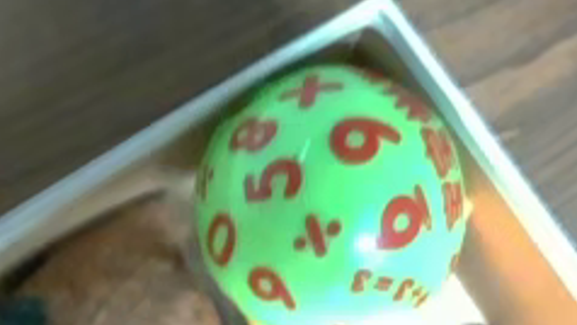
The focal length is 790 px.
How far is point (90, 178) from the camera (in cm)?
18.8
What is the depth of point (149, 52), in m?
0.284
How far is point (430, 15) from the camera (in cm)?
29.9
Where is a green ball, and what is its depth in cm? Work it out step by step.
Pixel: (335, 207)
Opposite edges: (203, 258), (452, 143)
Size in the image = √((452 − 203)² + (258 − 143)²) = 274 px
Actual size ≈ 6.1 cm
Distance = focal length × actual size / size in the image = 790 × 6.1 / 274 = 17.6 cm
